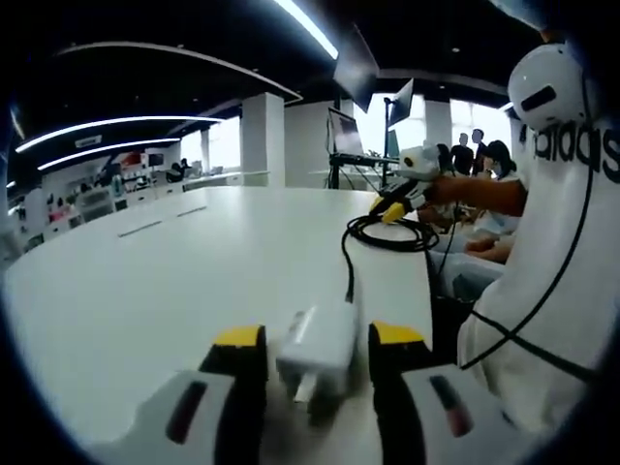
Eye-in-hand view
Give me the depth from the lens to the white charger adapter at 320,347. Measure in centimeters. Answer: 8.8 cm
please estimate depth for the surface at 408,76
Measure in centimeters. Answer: 269.0 cm
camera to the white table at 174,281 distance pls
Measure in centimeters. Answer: 18.4 cm
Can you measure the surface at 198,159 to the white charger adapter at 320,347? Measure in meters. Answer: 6.894 m
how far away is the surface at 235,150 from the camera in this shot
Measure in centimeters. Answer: 510.4 cm
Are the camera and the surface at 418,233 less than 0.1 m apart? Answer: no
